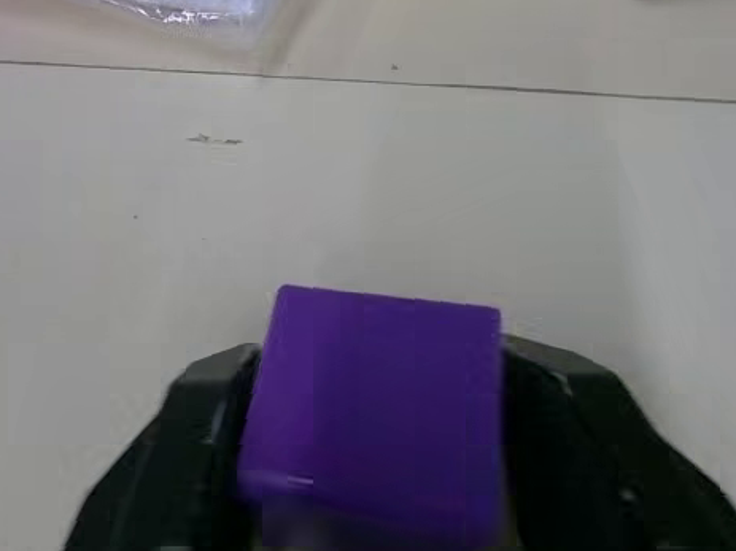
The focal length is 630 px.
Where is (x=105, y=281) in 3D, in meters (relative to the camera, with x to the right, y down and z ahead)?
(-0.050, 0.001, 0.115)

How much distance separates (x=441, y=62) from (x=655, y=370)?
91 millimetres

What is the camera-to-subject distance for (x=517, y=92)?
0.494ft

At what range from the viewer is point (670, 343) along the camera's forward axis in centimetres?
10.9

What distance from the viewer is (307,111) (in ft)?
0.48

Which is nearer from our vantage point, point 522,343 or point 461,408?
point 461,408

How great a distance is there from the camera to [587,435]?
0.07m

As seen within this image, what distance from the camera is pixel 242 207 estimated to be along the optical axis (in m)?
0.13

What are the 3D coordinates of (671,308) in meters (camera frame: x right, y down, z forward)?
(0.053, 0.006, 0.114)

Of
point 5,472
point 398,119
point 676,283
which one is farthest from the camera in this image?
point 398,119

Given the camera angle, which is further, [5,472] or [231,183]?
[231,183]

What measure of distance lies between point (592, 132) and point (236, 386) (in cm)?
10.2

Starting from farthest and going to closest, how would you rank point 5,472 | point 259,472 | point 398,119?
point 398,119 > point 5,472 > point 259,472

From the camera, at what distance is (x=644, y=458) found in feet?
0.22

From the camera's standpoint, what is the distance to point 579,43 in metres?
0.16

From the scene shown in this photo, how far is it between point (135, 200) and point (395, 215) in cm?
5.4

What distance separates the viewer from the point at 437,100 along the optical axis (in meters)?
0.15

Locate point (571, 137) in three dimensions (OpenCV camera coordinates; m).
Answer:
(0.044, -0.030, 0.141)

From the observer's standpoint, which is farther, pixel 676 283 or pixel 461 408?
pixel 676 283

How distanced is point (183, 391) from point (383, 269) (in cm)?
5.1

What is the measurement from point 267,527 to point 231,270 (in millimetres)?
53

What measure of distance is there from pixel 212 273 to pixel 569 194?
0.07 meters

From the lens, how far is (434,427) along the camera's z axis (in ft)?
0.24
